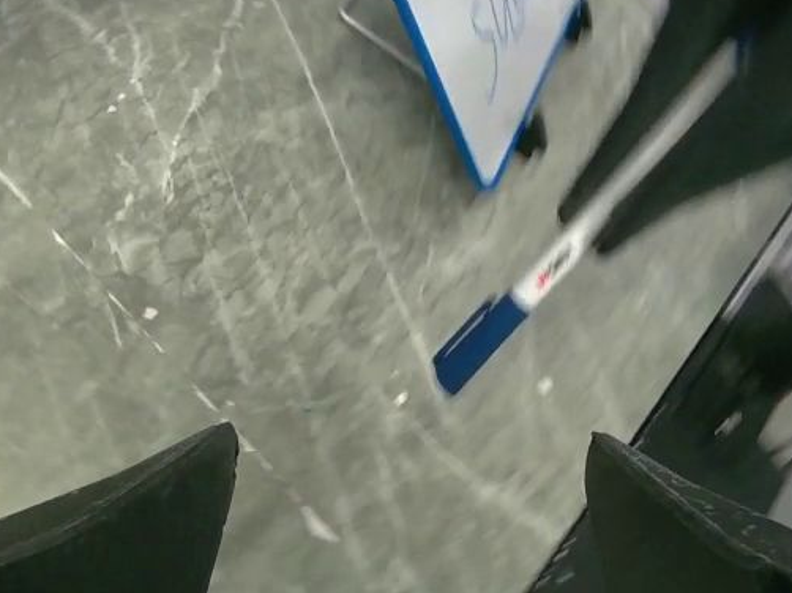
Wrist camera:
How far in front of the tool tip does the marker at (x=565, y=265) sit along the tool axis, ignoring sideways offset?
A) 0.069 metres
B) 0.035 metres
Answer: A)
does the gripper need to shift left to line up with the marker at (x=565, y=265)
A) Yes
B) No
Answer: B)
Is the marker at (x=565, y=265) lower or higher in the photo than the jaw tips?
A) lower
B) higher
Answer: B)
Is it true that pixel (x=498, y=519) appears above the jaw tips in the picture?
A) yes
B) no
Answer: B)
